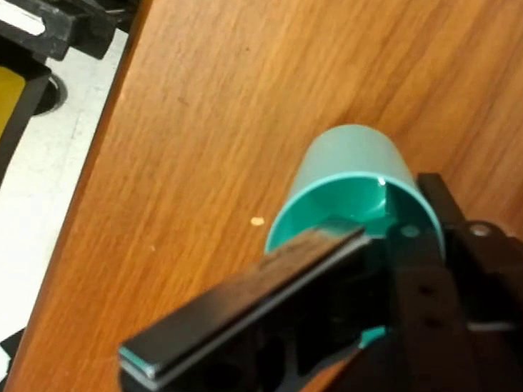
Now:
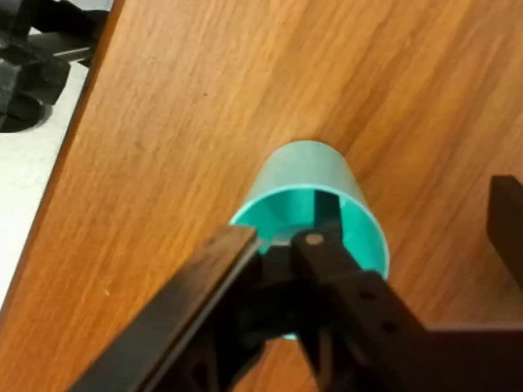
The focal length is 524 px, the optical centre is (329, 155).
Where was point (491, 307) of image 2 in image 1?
out of view
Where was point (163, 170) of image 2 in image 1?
[206, 126]
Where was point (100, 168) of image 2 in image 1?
[144, 124]
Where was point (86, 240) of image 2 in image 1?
[130, 197]
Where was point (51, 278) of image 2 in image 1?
[97, 234]
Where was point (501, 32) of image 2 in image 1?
out of view
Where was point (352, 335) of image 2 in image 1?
on the gripper
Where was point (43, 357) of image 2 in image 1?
[89, 312]
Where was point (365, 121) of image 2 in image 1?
[404, 75]
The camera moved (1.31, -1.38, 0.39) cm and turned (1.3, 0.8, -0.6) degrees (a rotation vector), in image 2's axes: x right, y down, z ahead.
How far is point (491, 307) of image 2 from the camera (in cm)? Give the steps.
Match in image 1: out of view, so can't triangulate
Depth by eye ≈ 23.0 cm
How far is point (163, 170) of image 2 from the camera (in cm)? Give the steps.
Match in image 1: (206, 126)
Lens distortion: small
Without the rotation = (206, 126) rotated by (-1.3, -0.8, 0.6) degrees = (199, 137)
Shift in x = 199 − 163 = 36 px
Pixels from centre = 199 − 329 = -130 px
Depth = (focal length × move right − pixels from centre × move ahead) / shift = (524 × 1.31 − (-130) × 0.39) / 36 = (686.44 − (-50.7)) / 36 = 737.14 / 36 = 20.5 cm
